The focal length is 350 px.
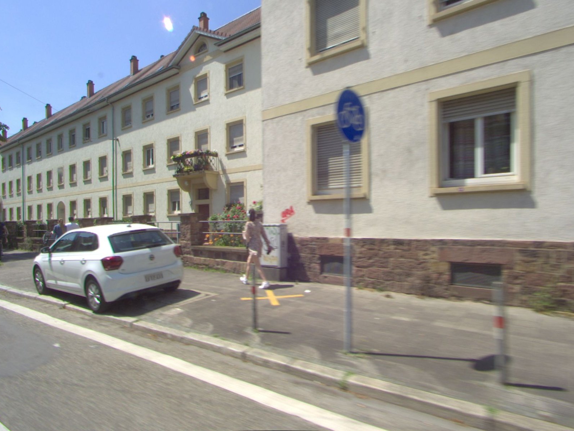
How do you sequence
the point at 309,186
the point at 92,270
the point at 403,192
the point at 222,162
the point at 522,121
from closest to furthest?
the point at 522,121 → the point at 92,270 → the point at 403,192 → the point at 309,186 → the point at 222,162

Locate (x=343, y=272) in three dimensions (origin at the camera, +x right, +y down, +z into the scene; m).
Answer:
(1.20, 1.18, 7.59)

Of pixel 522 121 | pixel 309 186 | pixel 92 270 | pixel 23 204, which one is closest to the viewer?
pixel 522 121

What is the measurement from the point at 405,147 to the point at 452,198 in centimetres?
125

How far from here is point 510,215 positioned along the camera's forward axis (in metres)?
5.78

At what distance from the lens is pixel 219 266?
9.82 m

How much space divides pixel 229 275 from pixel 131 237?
11.0 feet

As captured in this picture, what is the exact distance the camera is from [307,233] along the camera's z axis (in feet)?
26.6

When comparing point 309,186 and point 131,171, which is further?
point 131,171

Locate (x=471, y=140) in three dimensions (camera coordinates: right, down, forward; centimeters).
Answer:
(340, -133, 660)

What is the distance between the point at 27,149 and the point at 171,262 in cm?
4067

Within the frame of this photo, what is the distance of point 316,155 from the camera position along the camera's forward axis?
8094 millimetres

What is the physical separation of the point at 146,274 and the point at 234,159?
40.5ft

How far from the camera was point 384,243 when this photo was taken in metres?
6.96

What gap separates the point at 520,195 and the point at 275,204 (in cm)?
500

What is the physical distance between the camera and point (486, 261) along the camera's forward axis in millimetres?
5899

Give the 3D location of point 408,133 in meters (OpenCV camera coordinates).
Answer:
(2.29, -1.50, 6.76)

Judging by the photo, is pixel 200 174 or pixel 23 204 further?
pixel 23 204

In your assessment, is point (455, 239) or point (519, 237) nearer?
point (519, 237)

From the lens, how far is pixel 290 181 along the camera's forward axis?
8424 mm

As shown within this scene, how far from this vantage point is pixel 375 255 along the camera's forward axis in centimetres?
707

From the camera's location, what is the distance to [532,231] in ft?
18.4

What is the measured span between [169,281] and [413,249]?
15.2ft
